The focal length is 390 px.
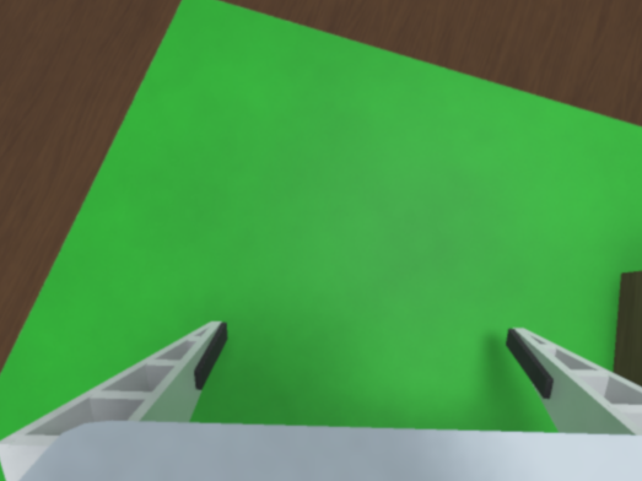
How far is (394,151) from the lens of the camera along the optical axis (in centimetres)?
17.3

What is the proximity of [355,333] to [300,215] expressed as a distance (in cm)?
5.5

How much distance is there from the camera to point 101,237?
177 mm

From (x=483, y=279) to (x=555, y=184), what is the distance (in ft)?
0.171

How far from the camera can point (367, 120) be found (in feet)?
0.578

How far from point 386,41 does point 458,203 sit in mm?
963

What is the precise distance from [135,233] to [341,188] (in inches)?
3.68

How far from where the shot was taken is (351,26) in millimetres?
1001

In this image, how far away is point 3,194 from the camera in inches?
39.26

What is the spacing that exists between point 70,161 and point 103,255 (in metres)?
1.003

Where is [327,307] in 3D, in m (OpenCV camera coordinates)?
(0.003, 0.028, 0.164)

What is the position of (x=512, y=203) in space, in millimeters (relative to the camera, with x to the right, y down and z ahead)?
(82, -16, 165)

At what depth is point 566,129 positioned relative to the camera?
6.64 inches

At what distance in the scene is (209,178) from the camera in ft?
0.582

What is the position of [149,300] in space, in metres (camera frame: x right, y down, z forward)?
(-0.074, 0.025, 0.171)

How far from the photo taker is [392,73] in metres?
0.179

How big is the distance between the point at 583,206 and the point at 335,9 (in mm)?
1038

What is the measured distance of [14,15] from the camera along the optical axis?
42.51 inches
